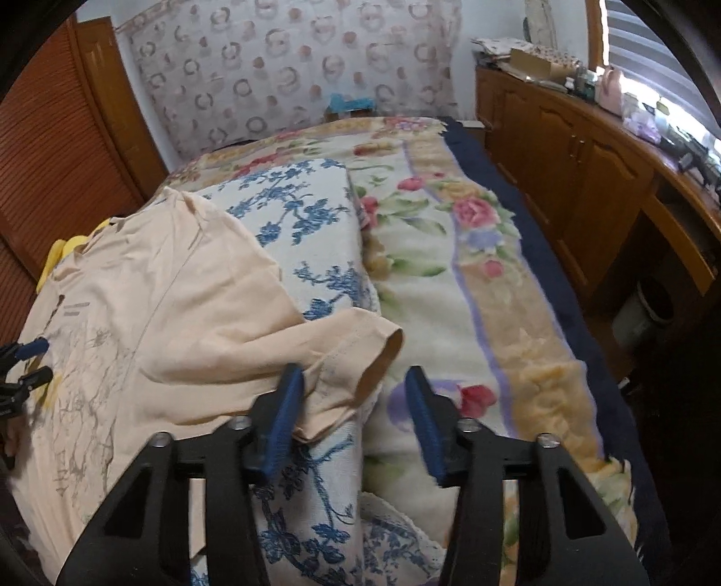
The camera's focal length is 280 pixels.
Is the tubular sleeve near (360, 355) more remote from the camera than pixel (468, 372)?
no
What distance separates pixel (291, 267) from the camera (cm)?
19.1 centimetres
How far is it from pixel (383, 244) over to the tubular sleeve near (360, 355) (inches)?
18.7 inches
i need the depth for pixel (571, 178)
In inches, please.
31.1 inches
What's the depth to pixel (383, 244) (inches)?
22.5 inches
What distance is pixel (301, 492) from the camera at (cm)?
10.2 centimetres
